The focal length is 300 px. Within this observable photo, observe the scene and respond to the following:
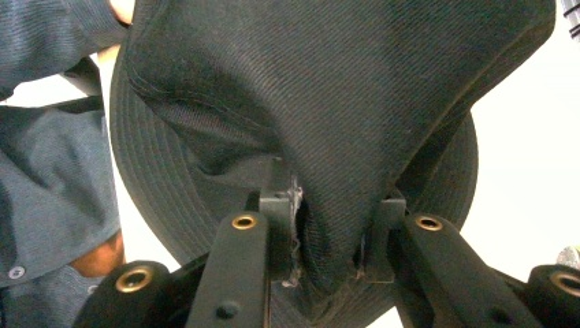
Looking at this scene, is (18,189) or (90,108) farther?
(90,108)

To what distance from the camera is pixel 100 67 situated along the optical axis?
389 mm

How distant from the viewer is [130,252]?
0.36 metres

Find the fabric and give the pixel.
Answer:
[335, 226]

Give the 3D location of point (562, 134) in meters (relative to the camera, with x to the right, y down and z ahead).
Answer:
(0.345, -0.037, 0.373)

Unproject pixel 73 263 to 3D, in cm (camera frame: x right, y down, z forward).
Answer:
(-25.0, 11.5, 34.1)

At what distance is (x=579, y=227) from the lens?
0.36m

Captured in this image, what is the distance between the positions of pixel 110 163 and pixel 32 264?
136mm

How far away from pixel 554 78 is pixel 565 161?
0.360 feet

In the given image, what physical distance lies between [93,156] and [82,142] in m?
0.03

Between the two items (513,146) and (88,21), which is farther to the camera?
(513,146)

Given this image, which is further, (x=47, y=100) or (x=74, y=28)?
(x=47, y=100)

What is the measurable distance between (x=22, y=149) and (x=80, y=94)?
206 mm

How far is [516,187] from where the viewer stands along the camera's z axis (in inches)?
14.29

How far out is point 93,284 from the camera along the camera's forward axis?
330 millimetres

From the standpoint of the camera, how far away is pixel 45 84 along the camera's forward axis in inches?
20.93

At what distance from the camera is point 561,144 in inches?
14.59

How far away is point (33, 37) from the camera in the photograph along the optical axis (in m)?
0.32
